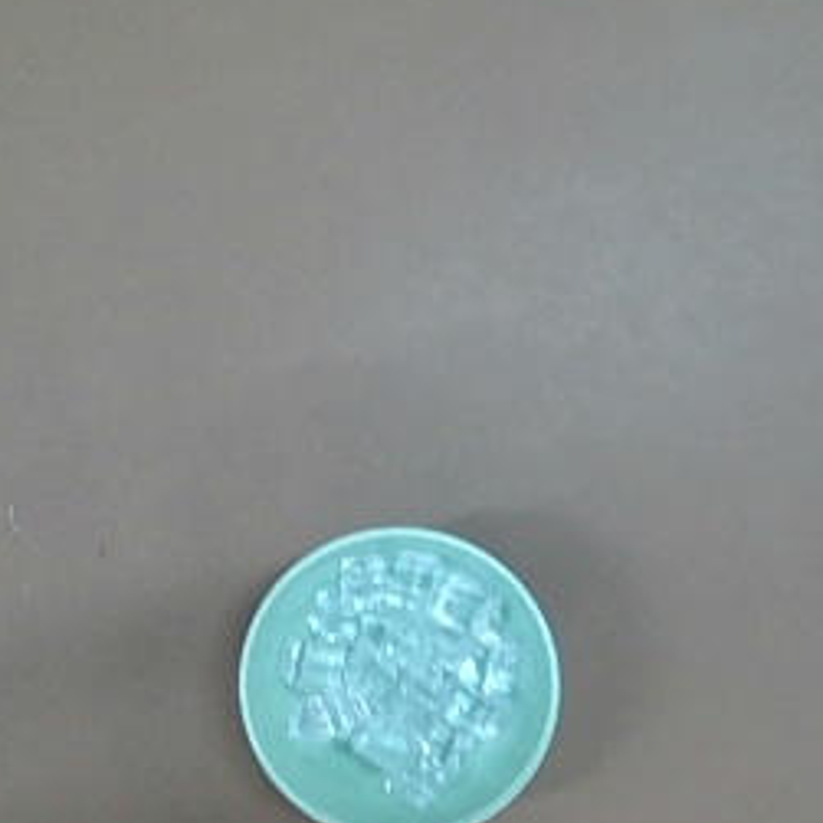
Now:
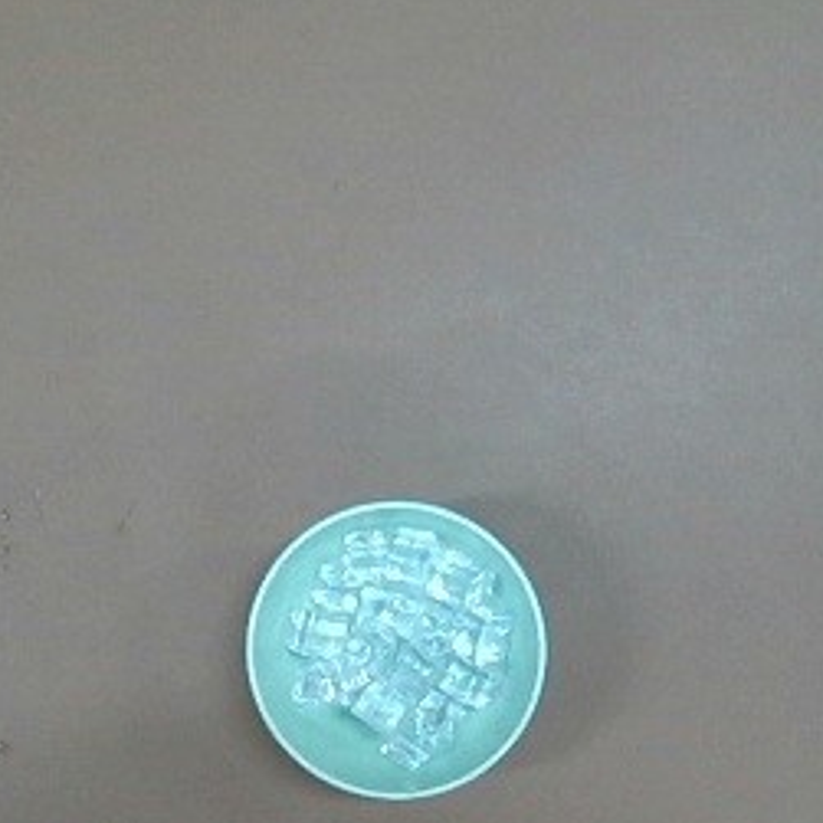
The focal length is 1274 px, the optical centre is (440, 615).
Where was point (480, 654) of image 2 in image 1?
[487, 683]
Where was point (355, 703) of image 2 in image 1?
[356, 738]
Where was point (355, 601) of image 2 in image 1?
[354, 629]
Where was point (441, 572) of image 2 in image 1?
[444, 598]
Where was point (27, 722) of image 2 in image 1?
[8, 758]
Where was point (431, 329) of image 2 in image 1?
[430, 334]
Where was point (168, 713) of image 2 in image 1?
[157, 746]
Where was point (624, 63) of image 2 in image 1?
[637, 40]
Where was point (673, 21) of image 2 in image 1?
out of view
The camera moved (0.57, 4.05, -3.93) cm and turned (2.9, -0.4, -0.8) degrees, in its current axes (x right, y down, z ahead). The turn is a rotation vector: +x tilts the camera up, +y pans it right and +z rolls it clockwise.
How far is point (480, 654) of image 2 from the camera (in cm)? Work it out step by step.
Same point in image 1: (487, 683)
Lens distortion: small
Corrected for the turn = (487, 683) rotated by (-2.9, 0.4, 0.8) degrees = (495, 749)
Parallax in y = 749 - 654 = 95 px
Pixels from centre = 749 - 615 = 134 px
Depth = (focal length × move down - pixels from centre × move ahead) / parallax = (1274 × 4.05 - 134 × (-3.93)) / 95 = (5159.7 - (-526.62)) / 95 = 5686.32 / 95 = 59.9 cm
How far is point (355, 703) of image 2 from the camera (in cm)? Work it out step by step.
Same point in image 1: (356, 738)
Lens distortion: small
Corrected for the turn = (356, 738) rotated by (-2.9, 0.4, 0.8) degrees = (362, 802)
Parallax in y = 802 - 703 = 99 px
Pixels from centre = 802 - 615 = 187 px
Depth = (focal length × move down - pixels from centre × move ahead) / parallax = (1274 × 4.05 - 187 × (-3.93)) / 99 = (5159.7 - (-734.91)) / 99 = 5894.61 / 99 = 59.5 cm
